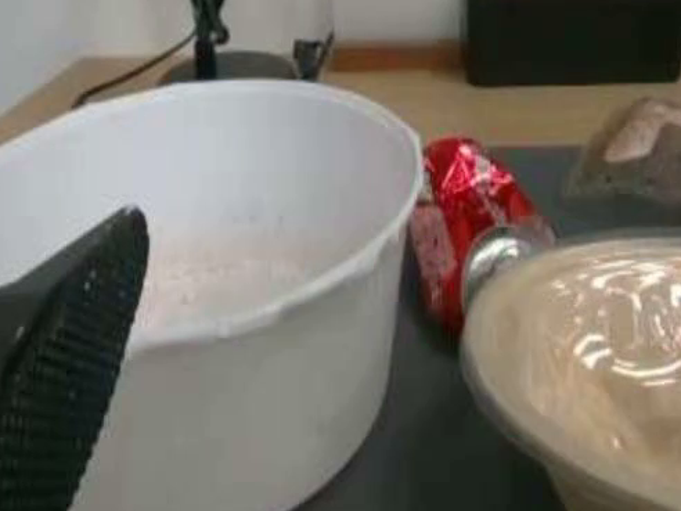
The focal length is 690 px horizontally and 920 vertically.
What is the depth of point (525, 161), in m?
0.57
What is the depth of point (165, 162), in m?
0.42
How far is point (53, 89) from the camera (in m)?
0.78
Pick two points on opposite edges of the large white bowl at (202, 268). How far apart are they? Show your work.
Actual size ≈ 22.0 cm
Edge pixels: (101, 104), (331, 476)
Size in pixels = √((331 − 101)² + (476 − 104)²) = 437 px
